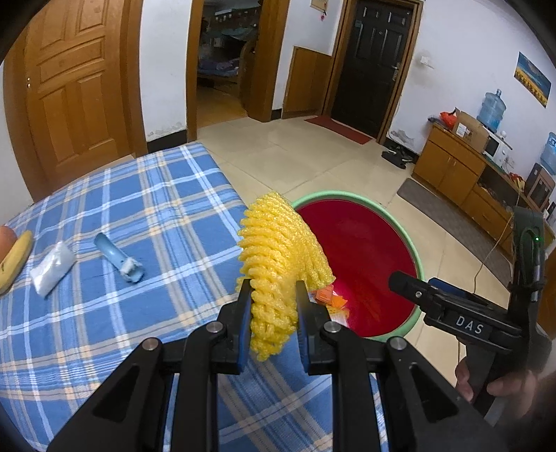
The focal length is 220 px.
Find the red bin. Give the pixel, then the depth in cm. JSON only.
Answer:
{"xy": [366, 251], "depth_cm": 38.6}

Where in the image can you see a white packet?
(52, 269)

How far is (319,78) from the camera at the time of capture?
216.6 cm

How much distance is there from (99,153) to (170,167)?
4.955ft

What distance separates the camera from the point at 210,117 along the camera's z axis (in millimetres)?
2077

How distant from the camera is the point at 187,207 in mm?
254

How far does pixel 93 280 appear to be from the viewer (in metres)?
0.160

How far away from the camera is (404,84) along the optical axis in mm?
1695

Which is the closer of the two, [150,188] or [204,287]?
[204,287]

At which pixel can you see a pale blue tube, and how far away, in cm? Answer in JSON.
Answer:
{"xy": [119, 256], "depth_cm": 17.5}

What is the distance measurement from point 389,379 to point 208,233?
216 mm

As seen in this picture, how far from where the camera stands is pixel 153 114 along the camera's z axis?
119.6 centimetres

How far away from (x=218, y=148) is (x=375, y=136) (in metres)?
1.921

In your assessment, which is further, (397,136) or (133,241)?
(397,136)

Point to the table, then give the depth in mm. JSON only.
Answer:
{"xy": [103, 216], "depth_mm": 221}

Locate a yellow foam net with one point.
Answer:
(279, 258)

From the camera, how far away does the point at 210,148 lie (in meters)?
1.552

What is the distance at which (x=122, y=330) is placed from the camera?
138 millimetres

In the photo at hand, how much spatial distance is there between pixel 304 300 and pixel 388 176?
1.868 m

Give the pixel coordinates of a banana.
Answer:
[14, 260]

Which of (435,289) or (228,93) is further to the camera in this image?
(228,93)

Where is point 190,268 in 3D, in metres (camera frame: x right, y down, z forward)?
(-0.086, 0.041, 0.197)

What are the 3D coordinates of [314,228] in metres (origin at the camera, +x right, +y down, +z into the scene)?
(0.063, 0.005, 0.373)
